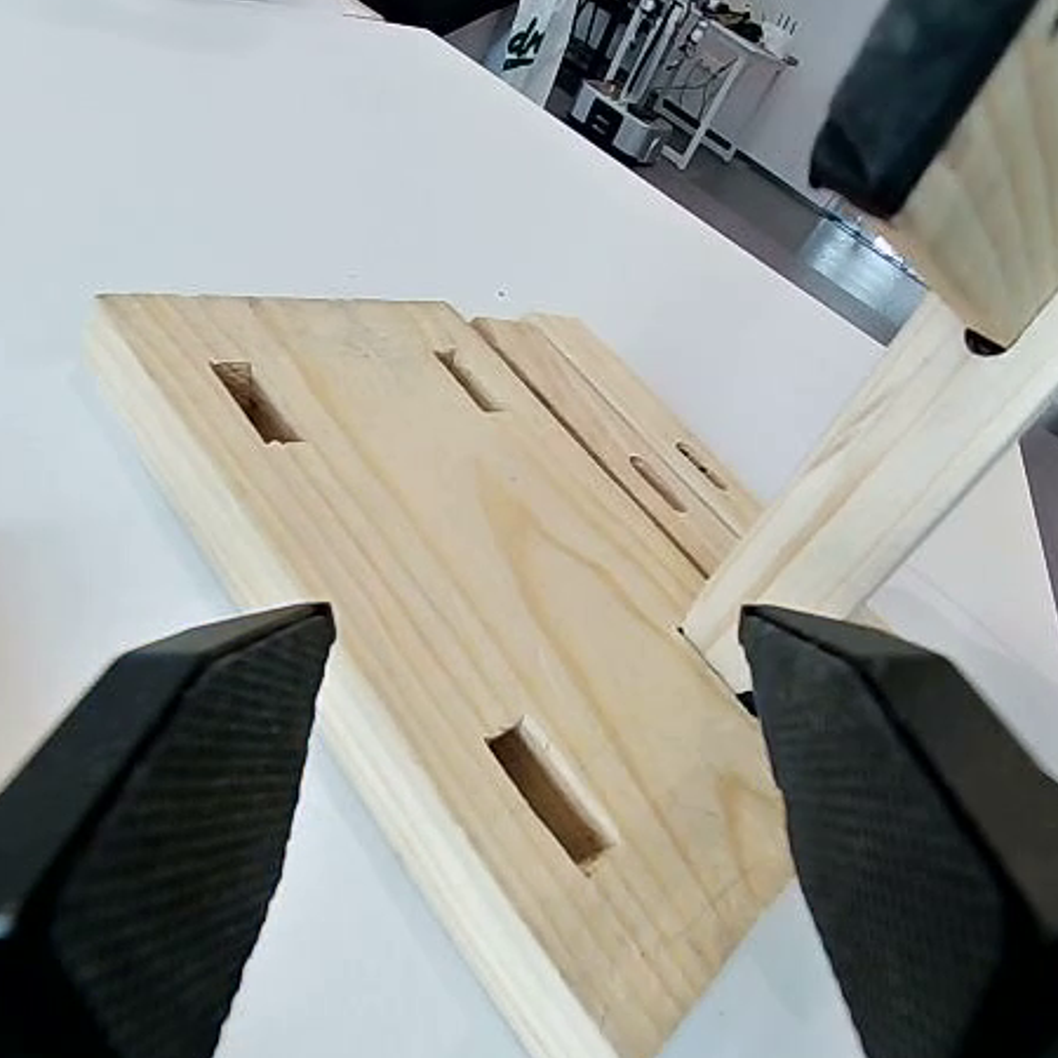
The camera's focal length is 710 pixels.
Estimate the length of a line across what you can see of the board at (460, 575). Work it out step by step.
Real size ≈ 23.3 cm
Opposite edges: (284, 302), (716, 972)
Apparent size = √((716 − 284)² + (972 − 302)²) = 797 px
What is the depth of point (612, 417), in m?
0.298
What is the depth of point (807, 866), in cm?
8.1
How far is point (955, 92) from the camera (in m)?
0.086
